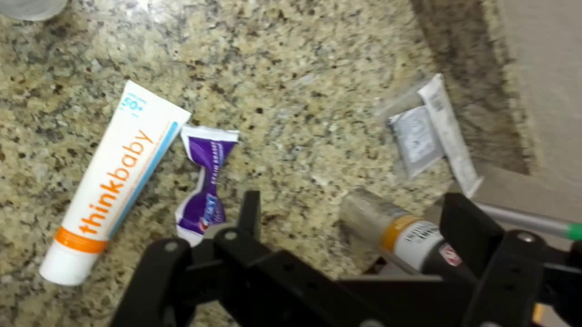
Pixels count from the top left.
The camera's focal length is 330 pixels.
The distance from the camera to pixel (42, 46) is 9 inches.
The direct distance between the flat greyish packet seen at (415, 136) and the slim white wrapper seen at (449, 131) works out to 2 inches.
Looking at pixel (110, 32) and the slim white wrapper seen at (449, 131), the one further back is the slim white wrapper seen at (449, 131).
